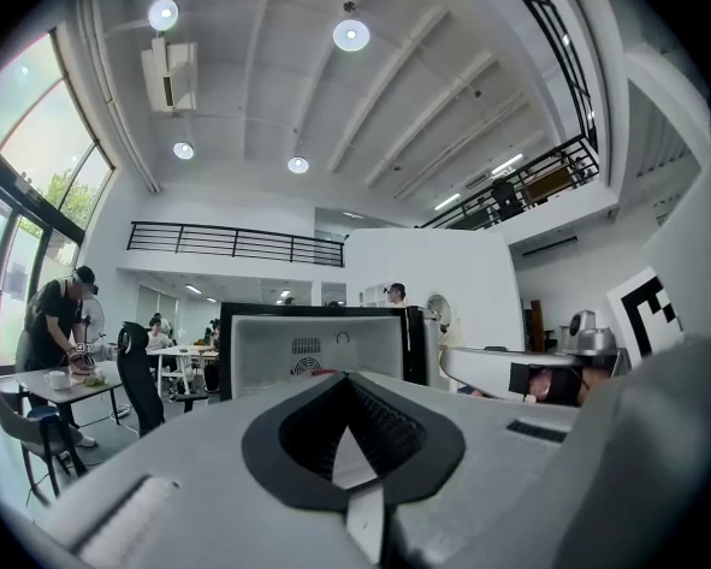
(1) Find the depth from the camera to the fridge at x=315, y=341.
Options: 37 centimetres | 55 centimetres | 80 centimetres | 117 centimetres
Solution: 55 centimetres
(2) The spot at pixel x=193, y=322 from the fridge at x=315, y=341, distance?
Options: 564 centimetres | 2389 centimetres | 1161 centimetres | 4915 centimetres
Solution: 564 centimetres
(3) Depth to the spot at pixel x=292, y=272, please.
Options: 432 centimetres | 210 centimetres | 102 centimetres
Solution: 432 centimetres
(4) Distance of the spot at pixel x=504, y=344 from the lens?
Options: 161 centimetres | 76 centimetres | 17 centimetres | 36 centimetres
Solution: 161 centimetres
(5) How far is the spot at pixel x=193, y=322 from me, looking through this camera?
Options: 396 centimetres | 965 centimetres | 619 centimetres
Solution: 396 centimetres
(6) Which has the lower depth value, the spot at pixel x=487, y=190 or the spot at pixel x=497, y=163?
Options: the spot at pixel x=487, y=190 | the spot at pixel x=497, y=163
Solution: the spot at pixel x=487, y=190
